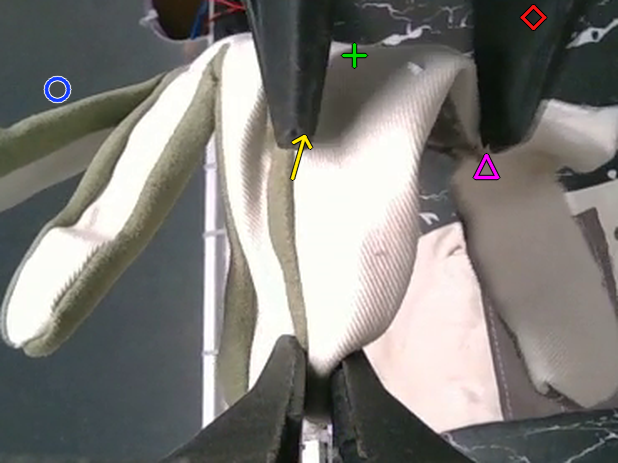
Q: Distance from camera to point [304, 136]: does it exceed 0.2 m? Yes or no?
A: No
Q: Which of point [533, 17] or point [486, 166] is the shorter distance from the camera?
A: Point [533, 17] is nearer.
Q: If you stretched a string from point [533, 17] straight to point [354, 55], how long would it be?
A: It comes to 0.035 m.
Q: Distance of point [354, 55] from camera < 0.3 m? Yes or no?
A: Yes
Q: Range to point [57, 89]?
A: 0.616 m, roughly.
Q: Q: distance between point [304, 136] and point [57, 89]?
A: Just about 0.558 m.
